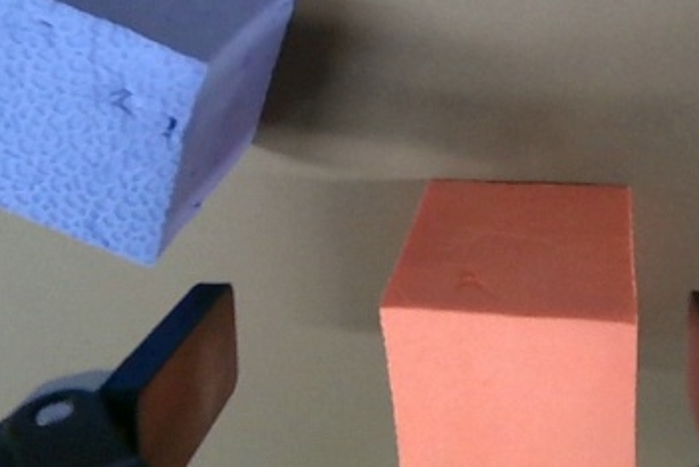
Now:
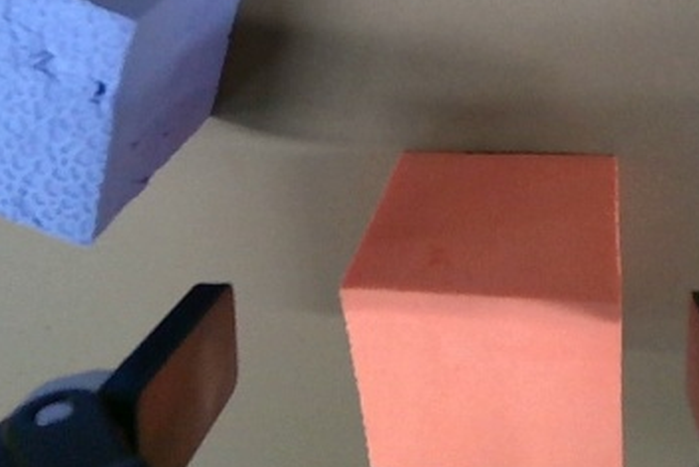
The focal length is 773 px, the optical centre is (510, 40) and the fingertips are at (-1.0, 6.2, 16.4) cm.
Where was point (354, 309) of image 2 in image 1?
[391, 326]
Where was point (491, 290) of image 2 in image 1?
[516, 310]
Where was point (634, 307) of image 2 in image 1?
[648, 327]
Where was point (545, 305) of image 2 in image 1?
[565, 323]
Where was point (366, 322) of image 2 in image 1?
[401, 339]
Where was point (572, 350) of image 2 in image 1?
[590, 366]
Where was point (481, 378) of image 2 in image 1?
[505, 392]
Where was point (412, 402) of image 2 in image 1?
[442, 413]
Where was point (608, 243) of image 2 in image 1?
[623, 267]
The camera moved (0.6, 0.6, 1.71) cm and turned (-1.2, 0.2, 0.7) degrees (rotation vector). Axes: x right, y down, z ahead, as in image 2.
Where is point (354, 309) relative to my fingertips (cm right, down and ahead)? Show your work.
In image 1: (391, 326)
Lens distortion: small
With the camera's turn undone = (391, 326) rotated by (1.2, -0.2, -0.7) degrees = (393, 309)
Parallax in x = 393 - 354 = 39 px
Pixels from centre = 393 - 510 = -117 px
Depth = (focal length * move right - pixels from centre * move ahead) / parallax = (773 * 0.6 - (-117) * 1.71) / 39 = (463.8 - (-200.07)) / 39 = 663.87 / 39 = 17.0 cm
Right of the camera = (x - centre x) * depth / focal length = (354 - 510) * 17.0 / 773 = -3.4 cm
Down from the camera = (y - centre y) * depth / focal length = (309 - 40) * 17.0 / 773 = 5.9 cm
Offset = (right, down, depth) - fingertips = (-3.4, 5.9, 17.0) - (-1.0, 6.2, 16.4) = (-2.4, -0.3, 0.6) cm
If I closed now, would that point be between the fingertips? maybe
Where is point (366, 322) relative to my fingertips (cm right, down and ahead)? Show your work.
In image 1: (401, 339)
Lens distortion: small
With the camera's turn undone = (401, 339) rotated by (1.2, -0.2, -0.7) degrees = (403, 322)
Parallax in x = 403 - 366 = 37 px
Pixels from centre = 403 - 510 = -107 px
Depth = (focal length * move right - pixels from centre * move ahead) / parallax = (773 * 0.6 - (-107) * 1.71) / 37 = (463.8 - (-182.97)) / 37 = 646.77 / 37 = 17.5 cm
Right of the camera = (x - centre x) * depth / focal length = (366 - 510) * 17.5 / 773 = -3.3 cm
Down from the camera = (y - centre y) * depth / focal length = (322 - 40) * 17.5 / 773 = 6.4 cm
Offset = (right, down, depth) - fingertips = (-3.3, 6.4, 17.5) - (-1.0, 6.2, 16.4) = (-2.3, 0.2, 1.1) cm
If I closed now, would that point be between the fingertips? maybe
